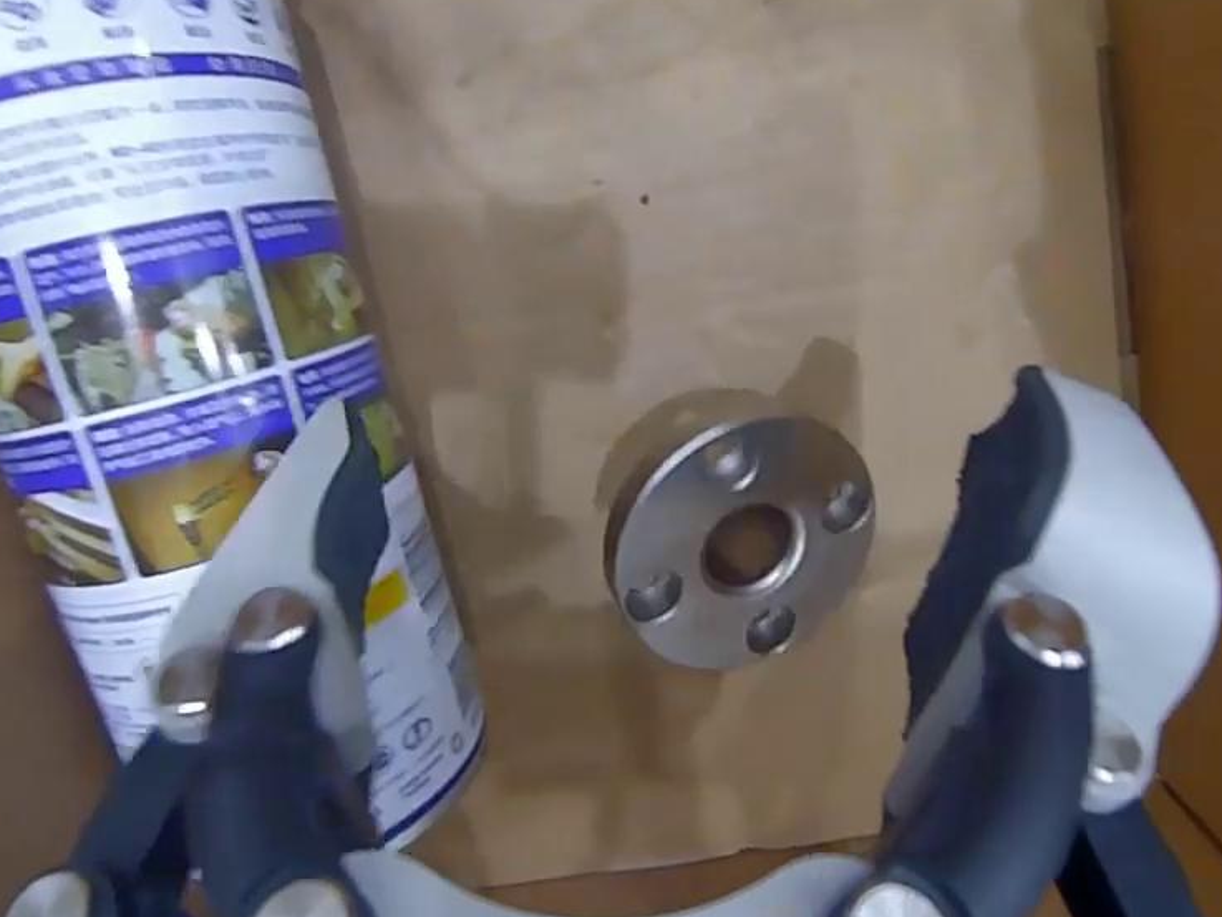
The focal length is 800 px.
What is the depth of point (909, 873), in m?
0.061
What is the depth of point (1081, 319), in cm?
16.8
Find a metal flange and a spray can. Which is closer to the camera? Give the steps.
Metal flange: at (738, 549), depth ≈ 16.0 cm
Spray can: at (150, 330), depth ≈ 11.2 cm
Depths: 11.2 < 16.0
Closer to the camera: spray can
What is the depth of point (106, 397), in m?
0.112
